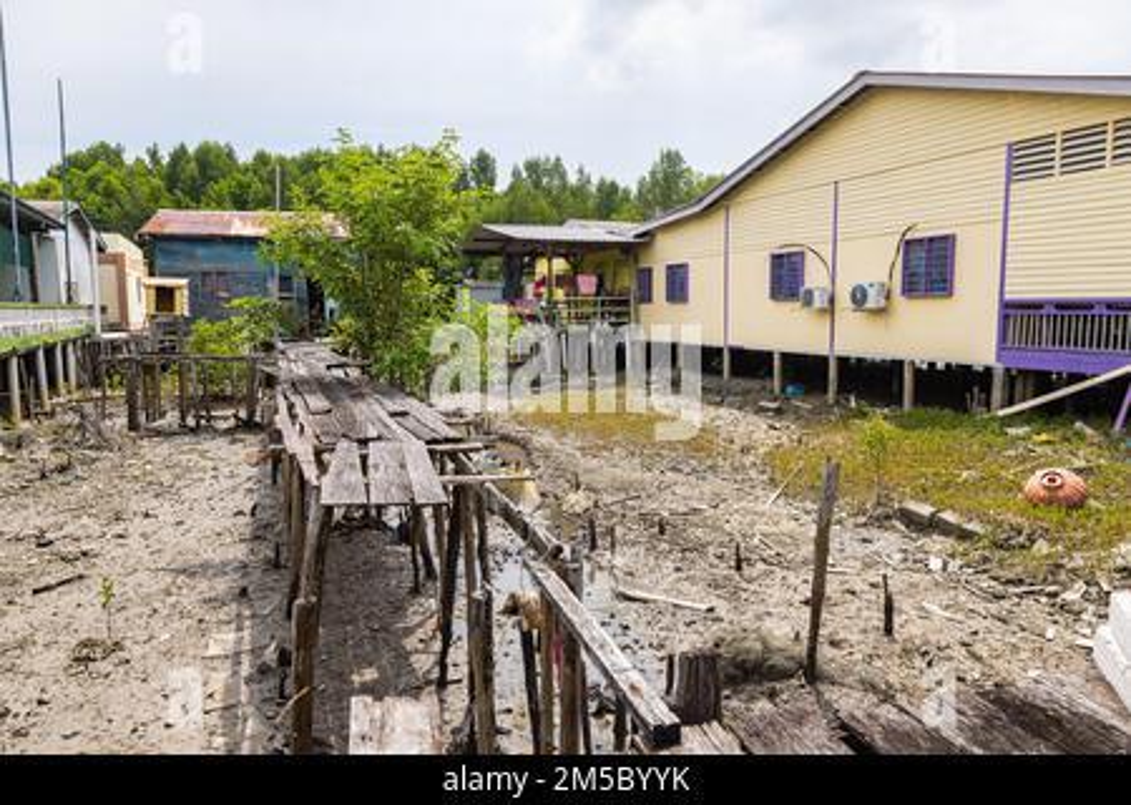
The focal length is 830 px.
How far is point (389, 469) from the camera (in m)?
4.941
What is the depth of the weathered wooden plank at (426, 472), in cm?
489.5
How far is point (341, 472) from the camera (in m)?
4.805
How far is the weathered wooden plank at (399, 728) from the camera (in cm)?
313.3
